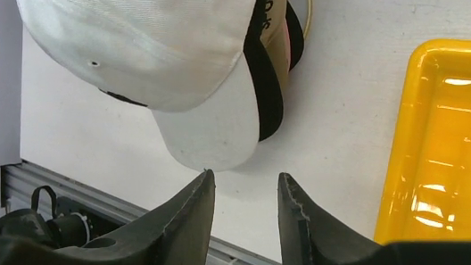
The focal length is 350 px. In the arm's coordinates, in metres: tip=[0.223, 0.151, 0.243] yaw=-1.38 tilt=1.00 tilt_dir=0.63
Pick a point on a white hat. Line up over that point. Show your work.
White hat: pixel (141, 7)
Where the gripper would land: (382, 156)
Offset right in the picture: about -0.081 m
Offset up in the picture: about 0.092 m
Picture right, in the arm's axes = (cos(yaw), sin(yaw)) = (cos(-1.38), sin(-1.38)) = (0.190, -0.982)
Picture up, in the arm's axes = (-sin(yaw), cos(yaw)) = (0.982, 0.190)
Move = offset right * picture right + offset up * picture up = -0.081 * (0.190, -0.982) + 0.092 * (0.982, 0.190) = (0.075, 0.097) m
Goal = tip + move = (0.223, 0.151) + (0.075, 0.097) = (0.298, 0.248) m
Distance to move = sqrt(0.075^2 + 0.097^2) = 0.123 m
Lined up before the move (within 0.02 m)? 0.123 >= 0.02, so no
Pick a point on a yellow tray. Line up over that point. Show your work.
Yellow tray: pixel (466, 173)
Where the gripper would land: (382, 156)
Offset right in the picture: about 0.073 m
Offset up in the picture: about -0.012 m
Picture right, in the arm's axes = (cos(yaw), sin(yaw)) = (cos(-1.38), sin(-1.38)) = (0.190, -0.982)
Picture up, in the arm's axes = (-sin(yaw), cos(yaw)) = (0.982, 0.190)
Move = offset right * picture right + offset up * picture up = 0.073 * (0.190, -0.982) + (-0.012) * (0.982, 0.190) = (0.002, -0.074) m
Goal = tip + move = (0.223, 0.151) + (0.002, -0.074) = (0.225, 0.077) m
Distance to move = sqrt(0.002^2 + (-0.074)^2) = 0.074 m
Lined up before the move (within 0.02 m)? 0.074 >= 0.02, so no
